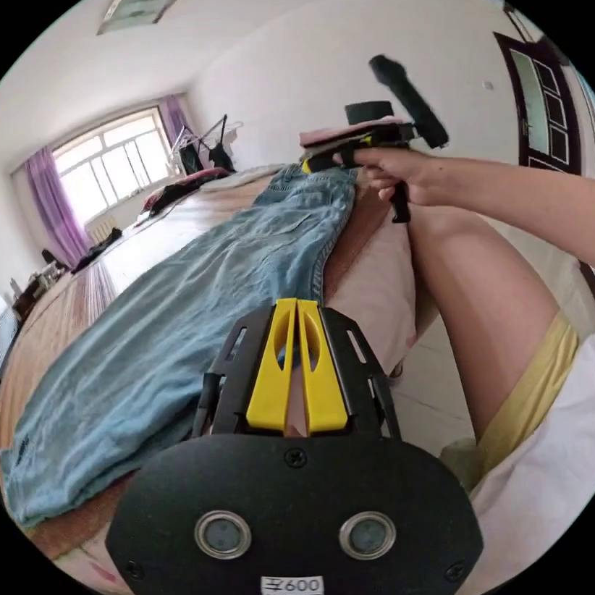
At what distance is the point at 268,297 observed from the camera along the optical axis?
28.4 centimetres

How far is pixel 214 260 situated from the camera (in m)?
0.403

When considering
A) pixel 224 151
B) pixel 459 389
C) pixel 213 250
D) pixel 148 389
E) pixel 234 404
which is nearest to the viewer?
pixel 234 404

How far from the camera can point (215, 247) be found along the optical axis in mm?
451

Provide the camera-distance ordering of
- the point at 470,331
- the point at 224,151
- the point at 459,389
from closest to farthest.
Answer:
the point at 470,331 → the point at 459,389 → the point at 224,151

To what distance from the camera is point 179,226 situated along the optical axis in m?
0.817

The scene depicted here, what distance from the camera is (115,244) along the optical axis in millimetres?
1108

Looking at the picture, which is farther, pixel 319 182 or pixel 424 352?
pixel 424 352

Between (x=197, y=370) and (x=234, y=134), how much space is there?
3893 millimetres

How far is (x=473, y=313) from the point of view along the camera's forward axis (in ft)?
0.908

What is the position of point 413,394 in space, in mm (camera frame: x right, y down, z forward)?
(598, 489, 891)

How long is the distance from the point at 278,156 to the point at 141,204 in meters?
3.081

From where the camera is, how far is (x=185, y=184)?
1421 millimetres

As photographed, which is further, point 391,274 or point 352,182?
point 352,182

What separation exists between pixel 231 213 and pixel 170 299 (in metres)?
0.479

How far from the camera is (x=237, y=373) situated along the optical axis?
77 mm

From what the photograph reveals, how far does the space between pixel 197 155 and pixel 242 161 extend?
0.944m

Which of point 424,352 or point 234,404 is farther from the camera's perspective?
point 424,352

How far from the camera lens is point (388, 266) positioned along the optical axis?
35.8cm

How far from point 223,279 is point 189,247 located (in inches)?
9.42

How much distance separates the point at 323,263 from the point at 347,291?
57 millimetres

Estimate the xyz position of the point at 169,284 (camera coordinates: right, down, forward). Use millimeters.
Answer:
(-267, -30, 384)

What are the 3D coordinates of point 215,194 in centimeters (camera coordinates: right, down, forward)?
(-47.6, -60.4, 106.7)
